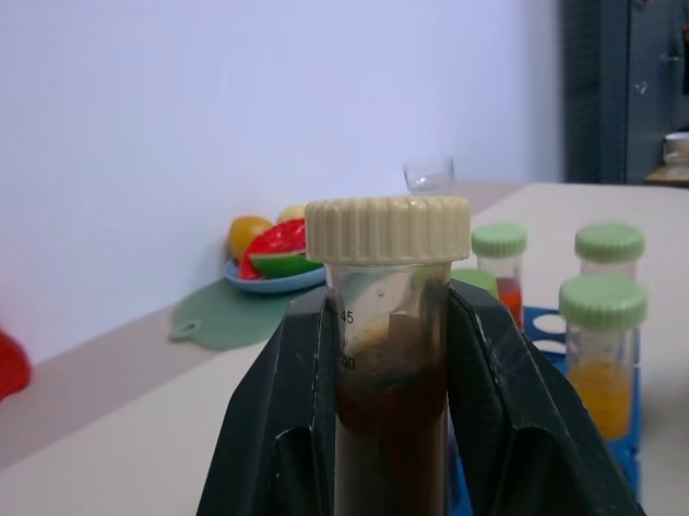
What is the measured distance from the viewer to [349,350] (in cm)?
8.4

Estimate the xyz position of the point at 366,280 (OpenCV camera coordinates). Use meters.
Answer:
(0.004, 0.004, 0.081)

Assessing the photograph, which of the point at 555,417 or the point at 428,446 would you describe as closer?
the point at 555,417

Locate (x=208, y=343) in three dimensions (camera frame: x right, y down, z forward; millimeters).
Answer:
(-147, 92, 463)

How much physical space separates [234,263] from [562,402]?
22.81 inches

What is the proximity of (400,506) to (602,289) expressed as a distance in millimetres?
148

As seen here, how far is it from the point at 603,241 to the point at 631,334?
0.061 m

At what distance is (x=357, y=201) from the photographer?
0.253 feet

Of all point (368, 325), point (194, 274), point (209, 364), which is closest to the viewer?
point (368, 325)

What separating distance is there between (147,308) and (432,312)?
0.567 metres

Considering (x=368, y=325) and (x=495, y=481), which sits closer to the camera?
(x=495, y=481)

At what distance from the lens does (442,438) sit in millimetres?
90

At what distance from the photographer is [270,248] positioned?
560 mm

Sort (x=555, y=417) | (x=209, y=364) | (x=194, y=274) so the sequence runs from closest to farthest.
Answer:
(x=555, y=417)
(x=209, y=364)
(x=194, y=274)

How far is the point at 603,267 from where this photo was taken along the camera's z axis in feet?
0.770

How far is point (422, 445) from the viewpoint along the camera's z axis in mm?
86

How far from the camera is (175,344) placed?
0.477 meters

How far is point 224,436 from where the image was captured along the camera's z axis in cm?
6.0

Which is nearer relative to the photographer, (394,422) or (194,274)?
(394,422)

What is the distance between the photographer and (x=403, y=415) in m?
0.084

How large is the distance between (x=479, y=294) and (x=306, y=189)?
2.097 feet

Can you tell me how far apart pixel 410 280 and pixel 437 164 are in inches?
28.10

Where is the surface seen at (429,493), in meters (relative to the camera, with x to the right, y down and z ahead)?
(0.018, 0.050, 0.089)
